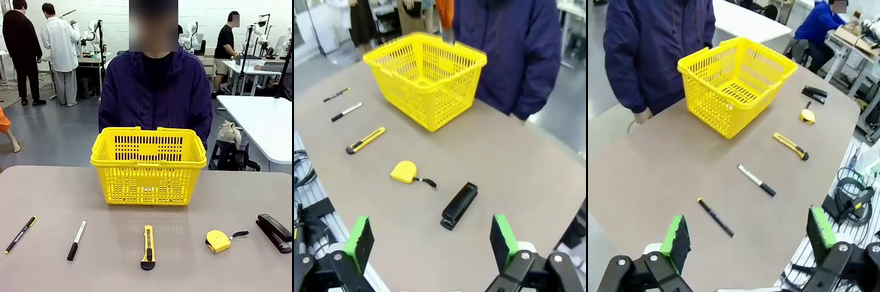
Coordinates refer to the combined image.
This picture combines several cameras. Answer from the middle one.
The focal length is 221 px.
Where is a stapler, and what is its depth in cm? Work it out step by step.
Pixel: (459, 205)
Endpoints: (443, 226), (473, 184)
Size in pixels = sqrt((473 - 443)**2 + (226 - 184)**2) = 52 px
True size ~ 12.0 cm
Distance from the camera = focal length * true size / size in pixels = 221 * 12.0 / 52 = 51.0 cm
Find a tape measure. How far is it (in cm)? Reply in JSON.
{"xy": [404, 172], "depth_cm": 57.2}
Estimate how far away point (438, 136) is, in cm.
67.3
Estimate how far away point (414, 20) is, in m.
1.90
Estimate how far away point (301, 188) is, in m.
0.76
